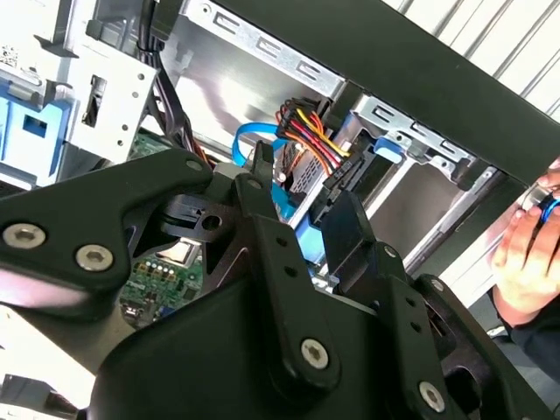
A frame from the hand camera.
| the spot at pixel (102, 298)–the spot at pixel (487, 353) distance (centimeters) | 10.0 |
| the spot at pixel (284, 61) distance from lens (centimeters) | 16.8 |
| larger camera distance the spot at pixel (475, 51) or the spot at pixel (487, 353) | spot at pixel (475, 51) |
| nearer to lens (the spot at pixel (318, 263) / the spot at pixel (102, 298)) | spot at pixel (102, 298) |
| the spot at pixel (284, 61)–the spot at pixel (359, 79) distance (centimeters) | 3.7 |
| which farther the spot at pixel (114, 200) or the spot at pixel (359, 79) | spot at pixel (359, 79) |
